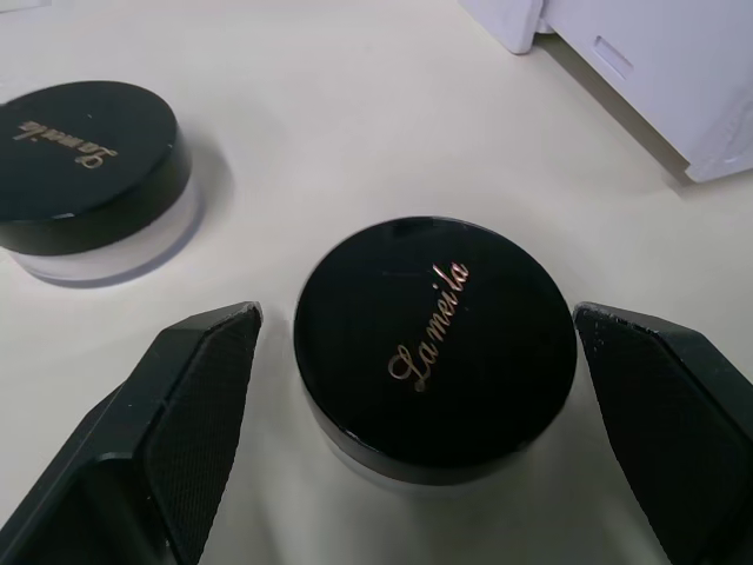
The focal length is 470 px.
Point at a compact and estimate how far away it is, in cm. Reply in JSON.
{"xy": [435, 334], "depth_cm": 8.0}
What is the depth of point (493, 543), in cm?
8.4
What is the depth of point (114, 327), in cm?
11.5
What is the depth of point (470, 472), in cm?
7.5
